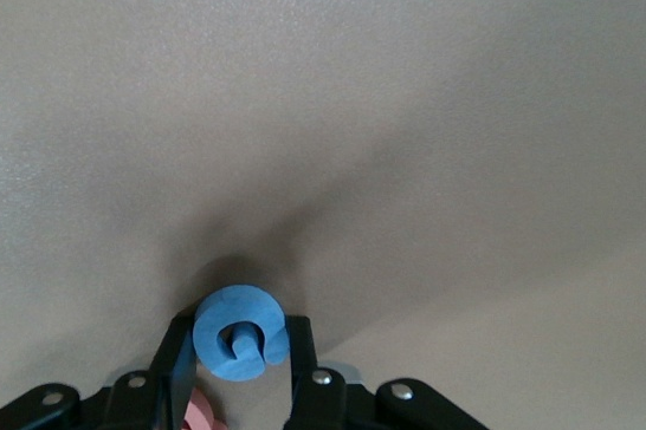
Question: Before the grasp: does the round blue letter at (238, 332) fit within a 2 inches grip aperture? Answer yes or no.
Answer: yes

